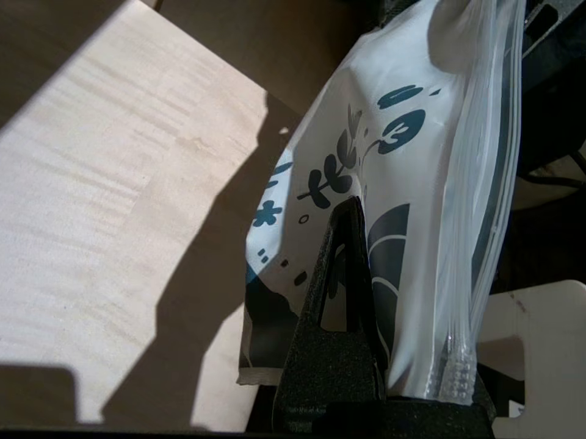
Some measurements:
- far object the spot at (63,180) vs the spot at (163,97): the spot at (163,97)
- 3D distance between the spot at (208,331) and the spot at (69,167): 130 mm
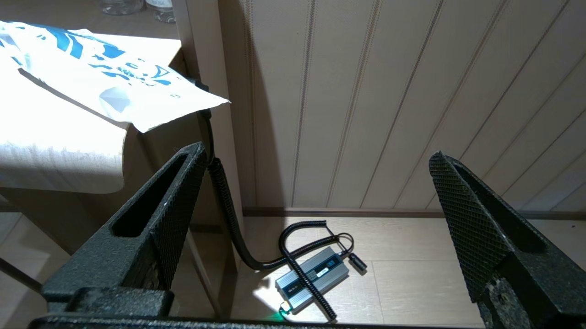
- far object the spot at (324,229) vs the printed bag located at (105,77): the spot at (324,229)
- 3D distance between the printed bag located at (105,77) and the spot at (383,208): 975 mm
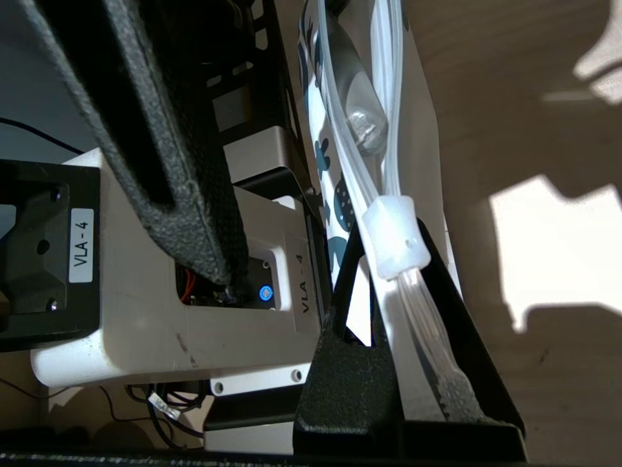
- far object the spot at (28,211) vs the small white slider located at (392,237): the spot at (28,211)
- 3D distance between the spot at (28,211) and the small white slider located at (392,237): 246 mm
